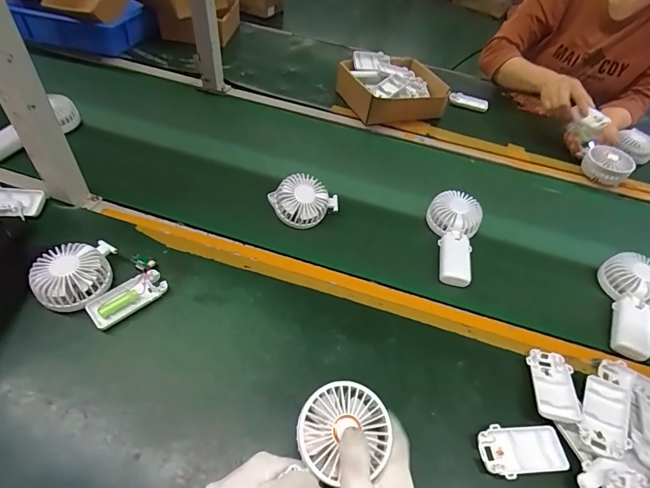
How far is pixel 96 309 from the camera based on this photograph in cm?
49.5

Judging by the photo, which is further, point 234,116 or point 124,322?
point 234,116

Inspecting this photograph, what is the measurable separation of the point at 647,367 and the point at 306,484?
485mm

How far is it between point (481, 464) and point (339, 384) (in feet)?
0.643

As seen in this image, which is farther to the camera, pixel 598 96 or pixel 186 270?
pixel 598 96

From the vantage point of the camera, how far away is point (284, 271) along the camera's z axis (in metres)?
0.571

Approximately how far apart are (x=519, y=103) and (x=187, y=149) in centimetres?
86.6

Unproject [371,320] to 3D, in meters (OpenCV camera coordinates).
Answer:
(0.064, 0.105, 0.533)

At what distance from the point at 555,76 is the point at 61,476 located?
44.14 inches

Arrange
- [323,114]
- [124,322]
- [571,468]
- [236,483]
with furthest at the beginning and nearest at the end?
1. [323,114]
2. [124,322]
3. [571,468]
4. [236,483]

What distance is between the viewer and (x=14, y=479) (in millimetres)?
388

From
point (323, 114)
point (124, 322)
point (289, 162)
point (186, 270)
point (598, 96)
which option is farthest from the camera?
point (598, 96)

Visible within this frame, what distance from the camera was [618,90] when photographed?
0.980 metres

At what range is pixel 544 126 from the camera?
103.9 cm

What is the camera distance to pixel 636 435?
16.99 inches

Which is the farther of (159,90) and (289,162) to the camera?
(159,90)

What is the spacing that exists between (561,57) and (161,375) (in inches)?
45.10

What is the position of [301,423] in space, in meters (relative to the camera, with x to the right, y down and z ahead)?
(-0.022, 0.168, 0.364)

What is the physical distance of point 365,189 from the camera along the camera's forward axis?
30.50 inches

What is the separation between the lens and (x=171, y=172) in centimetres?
72.3

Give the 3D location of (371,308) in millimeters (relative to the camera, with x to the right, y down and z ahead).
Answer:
(65, 91, 548)

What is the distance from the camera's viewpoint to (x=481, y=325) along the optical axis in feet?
1.798

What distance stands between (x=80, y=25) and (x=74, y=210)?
567 mm
